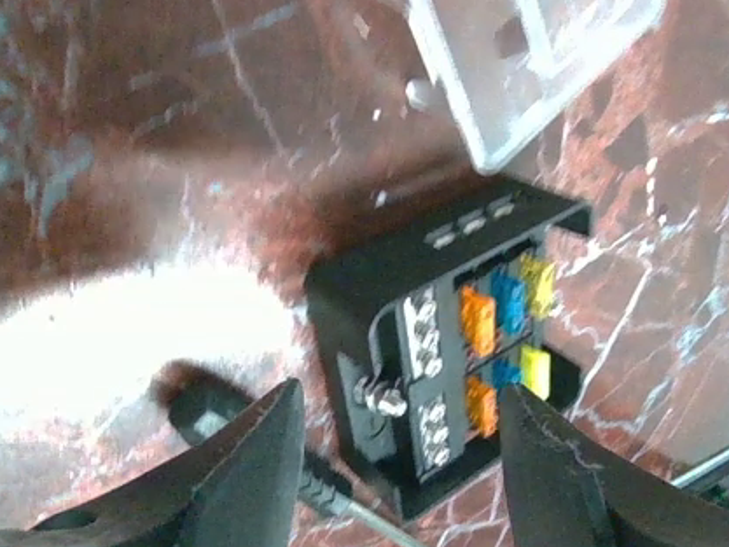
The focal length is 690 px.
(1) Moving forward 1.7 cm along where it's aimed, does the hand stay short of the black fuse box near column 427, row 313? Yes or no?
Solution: yes
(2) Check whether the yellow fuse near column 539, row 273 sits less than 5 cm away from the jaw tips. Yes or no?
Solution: no
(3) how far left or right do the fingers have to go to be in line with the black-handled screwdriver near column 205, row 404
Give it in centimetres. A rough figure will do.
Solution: 4 left
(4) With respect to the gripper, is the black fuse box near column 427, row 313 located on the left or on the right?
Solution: right
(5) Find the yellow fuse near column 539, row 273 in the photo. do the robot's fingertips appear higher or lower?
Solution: lower
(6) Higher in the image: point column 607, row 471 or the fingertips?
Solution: the fingertips
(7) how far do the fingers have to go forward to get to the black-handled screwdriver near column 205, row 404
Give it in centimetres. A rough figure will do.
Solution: 1
